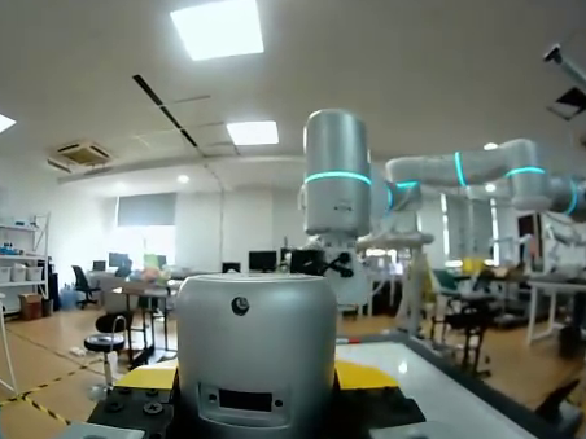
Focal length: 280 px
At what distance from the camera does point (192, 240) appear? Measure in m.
I'd estimate 4.80m.
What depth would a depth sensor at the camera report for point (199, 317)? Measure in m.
It's roughly 0.07m from the lens.
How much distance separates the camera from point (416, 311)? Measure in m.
About 2.14m from the camera.
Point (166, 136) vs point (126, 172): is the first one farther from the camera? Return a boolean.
false
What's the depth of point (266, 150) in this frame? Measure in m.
It's 4.01m away.
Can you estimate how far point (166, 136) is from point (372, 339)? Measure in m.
3.46m
